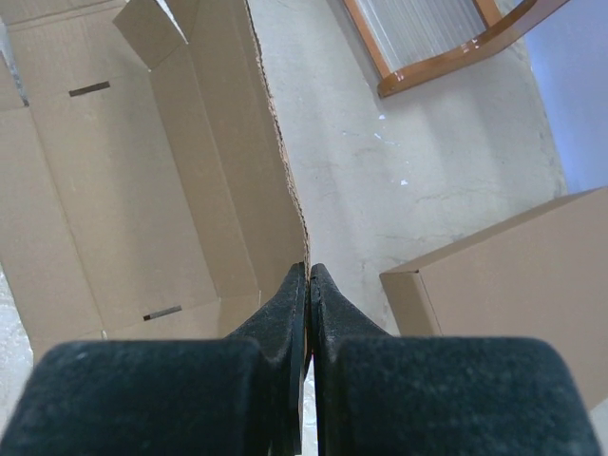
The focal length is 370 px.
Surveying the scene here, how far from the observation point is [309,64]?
1.206 ft

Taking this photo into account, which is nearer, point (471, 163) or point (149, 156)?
point (149, 156)

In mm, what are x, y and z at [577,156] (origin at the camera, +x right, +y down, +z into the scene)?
(326, -94, 450)

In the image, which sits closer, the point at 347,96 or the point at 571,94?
the point at 347,96

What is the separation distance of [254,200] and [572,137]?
0.440m

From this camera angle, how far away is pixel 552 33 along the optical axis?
44.6 cm

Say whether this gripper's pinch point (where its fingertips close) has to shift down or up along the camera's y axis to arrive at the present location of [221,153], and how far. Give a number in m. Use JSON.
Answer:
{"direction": "up", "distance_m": 0.066}

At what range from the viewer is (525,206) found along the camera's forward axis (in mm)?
425

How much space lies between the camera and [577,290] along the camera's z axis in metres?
0.351

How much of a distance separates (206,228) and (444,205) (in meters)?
0.247

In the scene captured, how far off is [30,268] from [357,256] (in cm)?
26.5

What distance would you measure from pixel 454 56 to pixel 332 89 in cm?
12.7

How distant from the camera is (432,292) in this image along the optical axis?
0.305m

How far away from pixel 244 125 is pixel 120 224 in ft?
0.510

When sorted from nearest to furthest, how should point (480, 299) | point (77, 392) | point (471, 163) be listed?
1. point (77, 392)
2. point (480, 299)
3. point (471, 163)

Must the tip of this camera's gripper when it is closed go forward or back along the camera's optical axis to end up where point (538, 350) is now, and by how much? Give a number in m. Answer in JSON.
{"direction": "back", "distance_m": 0.116}

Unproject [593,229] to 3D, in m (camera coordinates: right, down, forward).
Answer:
(0.283, -0.004, 0.368)

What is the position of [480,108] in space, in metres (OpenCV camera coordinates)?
(0.195, -0.143, 0.426)

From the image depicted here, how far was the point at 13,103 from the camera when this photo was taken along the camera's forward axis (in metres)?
0.270

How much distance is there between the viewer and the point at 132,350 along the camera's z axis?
3.4 cm

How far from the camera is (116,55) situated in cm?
27.9

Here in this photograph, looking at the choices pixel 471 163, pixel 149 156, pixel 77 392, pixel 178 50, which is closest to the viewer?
pixel 77 392

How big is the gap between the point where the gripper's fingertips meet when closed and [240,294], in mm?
132

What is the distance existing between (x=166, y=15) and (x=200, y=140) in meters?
0.077

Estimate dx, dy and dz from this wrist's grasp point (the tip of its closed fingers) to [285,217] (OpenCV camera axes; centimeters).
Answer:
(-1.0, -2.3, 2.1)

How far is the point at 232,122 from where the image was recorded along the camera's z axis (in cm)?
20.0

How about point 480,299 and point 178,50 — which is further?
point 480,299
